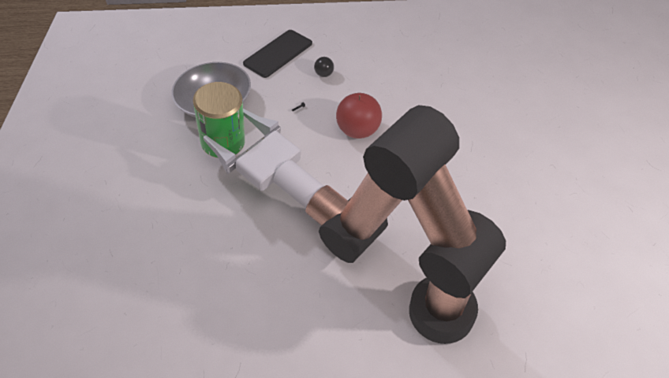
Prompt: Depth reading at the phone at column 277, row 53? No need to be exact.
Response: 107 cm

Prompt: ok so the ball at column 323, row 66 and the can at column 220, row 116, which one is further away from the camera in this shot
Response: The ball

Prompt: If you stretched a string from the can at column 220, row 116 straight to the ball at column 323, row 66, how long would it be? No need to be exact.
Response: 30 cm

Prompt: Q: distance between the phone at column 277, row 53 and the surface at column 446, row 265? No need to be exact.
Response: 66 cm

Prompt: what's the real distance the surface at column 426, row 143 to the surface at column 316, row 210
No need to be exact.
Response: 28 cm

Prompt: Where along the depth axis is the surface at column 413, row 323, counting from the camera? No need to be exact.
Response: 72 cm

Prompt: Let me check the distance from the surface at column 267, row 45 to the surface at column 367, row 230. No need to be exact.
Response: 56 cm

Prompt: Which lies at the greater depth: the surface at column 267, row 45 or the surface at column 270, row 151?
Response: The surface at column 267, row 45

